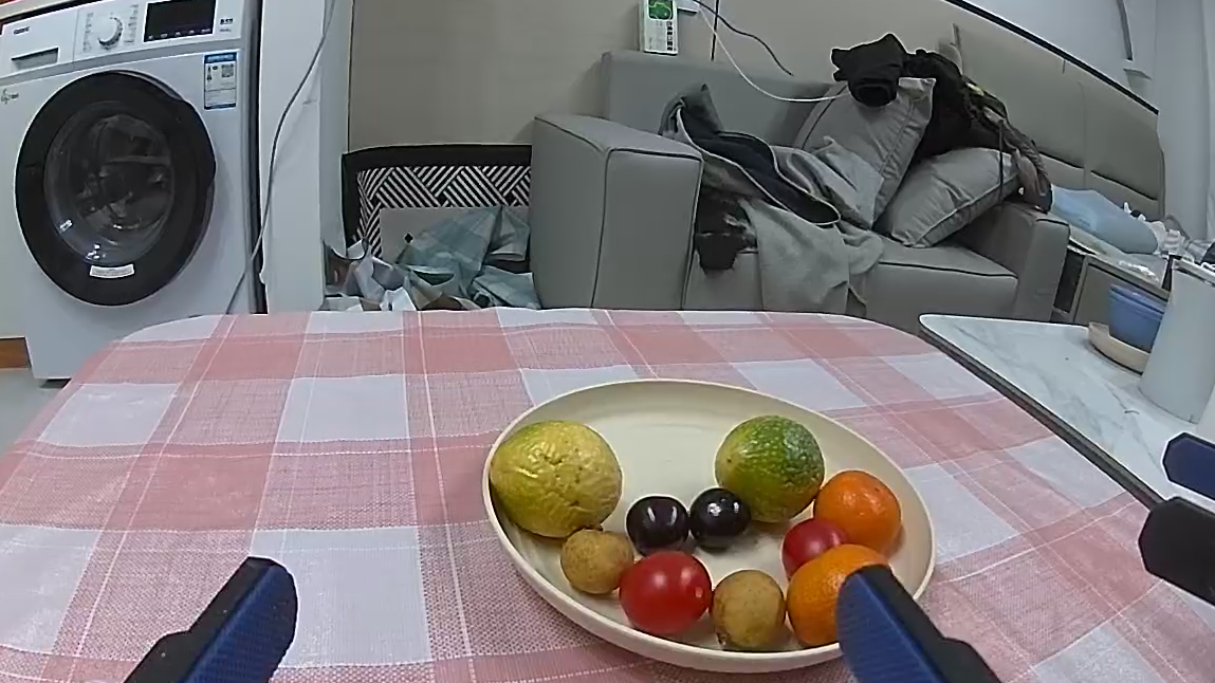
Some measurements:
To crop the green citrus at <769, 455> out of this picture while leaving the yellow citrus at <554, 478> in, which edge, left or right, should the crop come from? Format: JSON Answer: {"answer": "right"}
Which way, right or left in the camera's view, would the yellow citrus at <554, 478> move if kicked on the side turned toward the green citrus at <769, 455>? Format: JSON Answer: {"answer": "left"}
